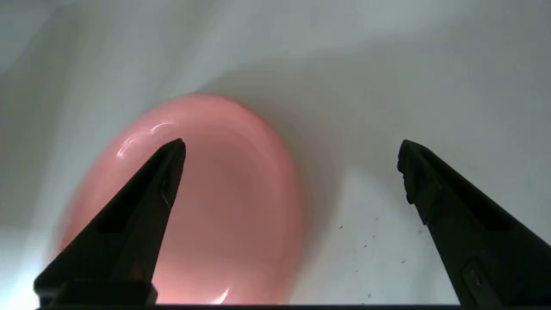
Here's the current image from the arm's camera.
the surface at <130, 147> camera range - 20.7 cm.
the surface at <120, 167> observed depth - 20.5 cm.
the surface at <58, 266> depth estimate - 6.5 cm.
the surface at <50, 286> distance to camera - 6.1 cm.
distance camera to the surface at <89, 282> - 6.2 cm.
